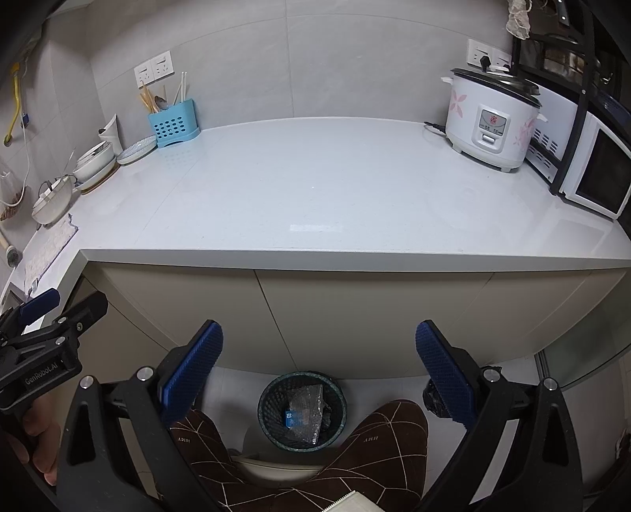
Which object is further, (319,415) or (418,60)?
(319,415)

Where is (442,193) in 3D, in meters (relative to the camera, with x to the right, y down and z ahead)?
(0.204, -0.106, 0.364)

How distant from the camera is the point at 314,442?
0.61m

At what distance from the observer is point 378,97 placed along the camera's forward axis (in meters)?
0.58

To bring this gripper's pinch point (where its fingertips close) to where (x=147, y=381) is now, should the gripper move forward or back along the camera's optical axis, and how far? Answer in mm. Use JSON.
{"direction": "back", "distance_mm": 71}

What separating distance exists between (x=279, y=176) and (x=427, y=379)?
1.00m

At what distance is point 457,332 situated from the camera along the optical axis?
0.50m

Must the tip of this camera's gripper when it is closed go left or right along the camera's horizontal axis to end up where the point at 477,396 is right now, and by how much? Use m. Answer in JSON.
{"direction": "right", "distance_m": 0.050}

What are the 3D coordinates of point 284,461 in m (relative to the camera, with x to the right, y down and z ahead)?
(-0.148, 0.820, 0.704)

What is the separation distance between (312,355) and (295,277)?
0.37m

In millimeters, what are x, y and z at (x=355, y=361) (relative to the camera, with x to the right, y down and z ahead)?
(103, 313, 671)

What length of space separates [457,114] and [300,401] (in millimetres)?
1003

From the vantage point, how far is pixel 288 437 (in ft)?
2.19

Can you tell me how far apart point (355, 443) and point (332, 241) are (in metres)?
0.40

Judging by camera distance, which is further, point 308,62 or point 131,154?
point 131,154

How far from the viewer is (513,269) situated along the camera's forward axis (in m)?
0.29

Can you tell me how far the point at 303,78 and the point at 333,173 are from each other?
0.39 metres

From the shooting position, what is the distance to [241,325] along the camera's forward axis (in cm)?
51.6

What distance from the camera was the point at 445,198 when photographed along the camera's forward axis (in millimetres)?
355

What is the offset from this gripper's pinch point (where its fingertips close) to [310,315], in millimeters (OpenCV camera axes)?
(-22, 75, 321)

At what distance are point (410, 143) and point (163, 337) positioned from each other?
917 mm

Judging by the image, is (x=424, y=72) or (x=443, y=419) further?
(x=443, y=419)

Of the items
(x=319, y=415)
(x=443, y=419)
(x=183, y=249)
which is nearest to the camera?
(x=183, y=249)

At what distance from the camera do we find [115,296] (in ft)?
1.49

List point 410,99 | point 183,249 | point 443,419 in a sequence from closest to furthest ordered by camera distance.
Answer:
1. point 183,249
2. point 410,99
3. point 443,419

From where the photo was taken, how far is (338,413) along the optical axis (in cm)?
67.9

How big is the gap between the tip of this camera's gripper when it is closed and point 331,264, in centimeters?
17.6
